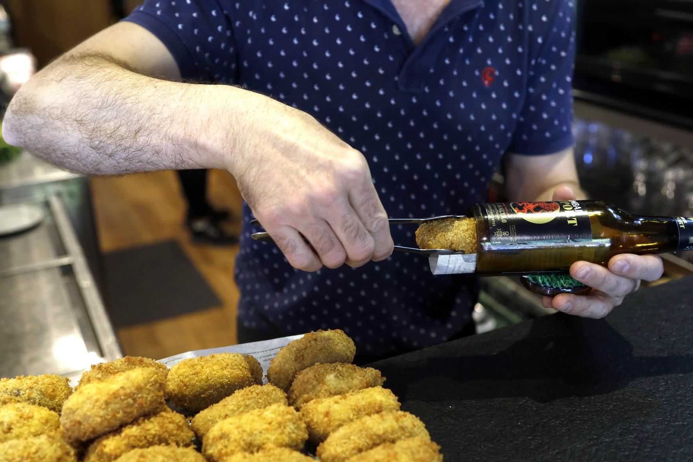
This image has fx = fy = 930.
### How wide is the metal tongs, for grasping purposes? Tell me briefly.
In reality, the metal tongs are 26 millimetres wide.

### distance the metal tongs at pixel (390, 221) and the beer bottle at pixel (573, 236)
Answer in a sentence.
Between the metal tongs at pixel (390, 221) and the beer bottle at pixel (573, 236), the distance is 144 millimetres.

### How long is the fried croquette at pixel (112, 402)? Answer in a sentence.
Taking its longest dimension, the fried croquette at pixel (112, 402) measures about 79 millimetres.

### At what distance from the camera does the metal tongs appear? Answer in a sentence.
The distance between the lens and the metal tongs is 728 millimetres.

